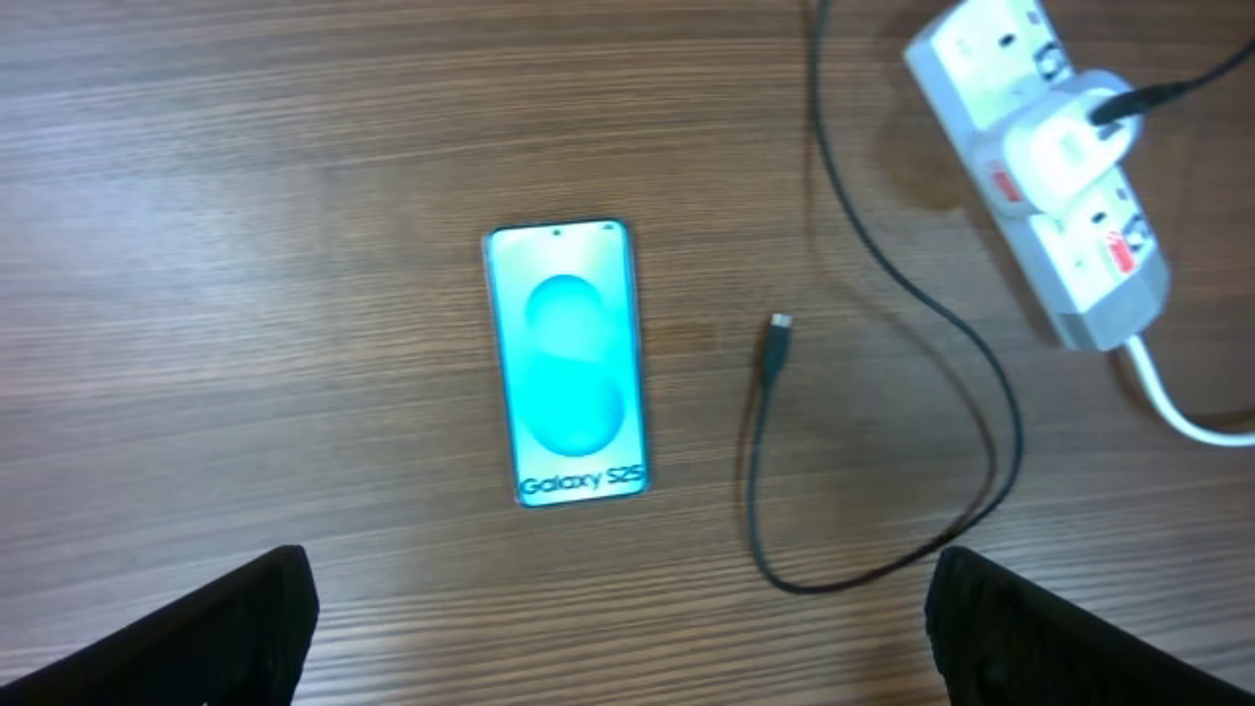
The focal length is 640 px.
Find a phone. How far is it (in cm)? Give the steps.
Location: (559, 263)
Edge pixels: (554, 223), (589, 500)
Size in pixels = sqrt((589 - 554)^2 + (500 - 223)^2) = 279 px
True size: about 14.5 cm
Distance from the camera = focal length * true size / size in pixels = 640 * 14.5 / 279 = 33.3 cm
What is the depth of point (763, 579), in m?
0.371
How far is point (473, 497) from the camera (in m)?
0.338
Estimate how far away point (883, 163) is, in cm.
34.4
